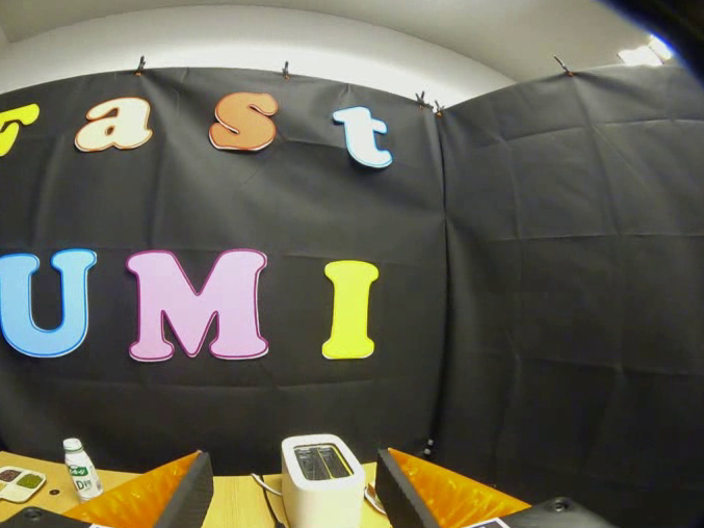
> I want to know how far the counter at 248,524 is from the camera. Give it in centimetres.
Approximately 44.3 cm.
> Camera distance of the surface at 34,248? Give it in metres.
It's roughly 0.608 m from the lens.
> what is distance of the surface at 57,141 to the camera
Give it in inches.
Close to 26.0 in.
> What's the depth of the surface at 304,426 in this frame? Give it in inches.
Roughly 36.4 in.
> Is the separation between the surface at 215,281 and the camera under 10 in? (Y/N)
N
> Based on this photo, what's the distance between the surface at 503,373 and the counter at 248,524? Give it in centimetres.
Around 85.9 cm.
